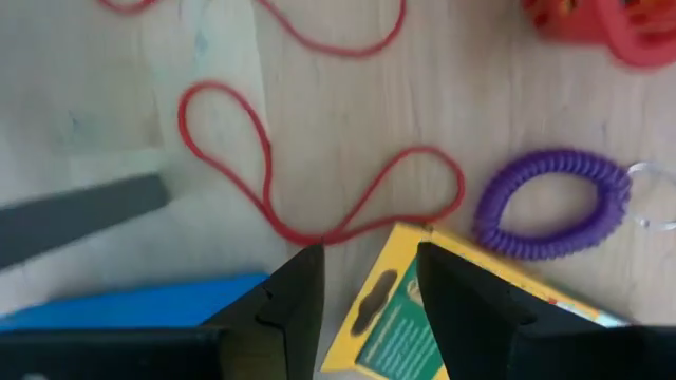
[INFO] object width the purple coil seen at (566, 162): 5.2 centimeters.
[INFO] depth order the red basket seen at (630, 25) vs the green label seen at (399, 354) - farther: The green label.
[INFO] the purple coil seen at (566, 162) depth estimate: 12.4 centimeters.
